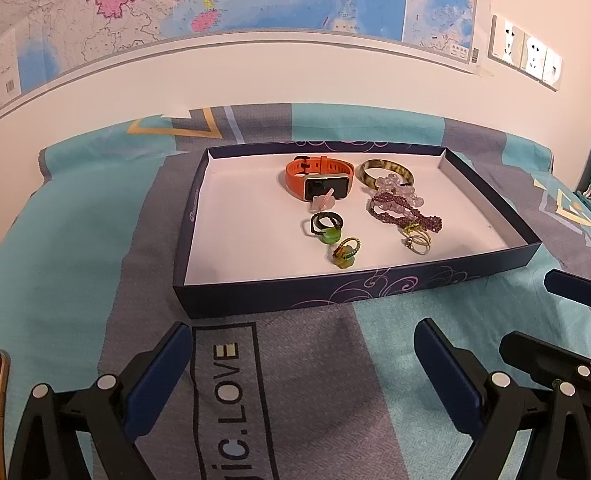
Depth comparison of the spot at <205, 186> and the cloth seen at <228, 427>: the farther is the spot at <205, 186>.
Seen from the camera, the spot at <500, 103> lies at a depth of 37.1 centimeters.
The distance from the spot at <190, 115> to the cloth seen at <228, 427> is 36.7 centimeters.
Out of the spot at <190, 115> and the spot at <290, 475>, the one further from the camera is the spot at <190, 115>.
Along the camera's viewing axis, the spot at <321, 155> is 29.5 centimeters out.
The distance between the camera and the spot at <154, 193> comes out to 25.8 centimeters.
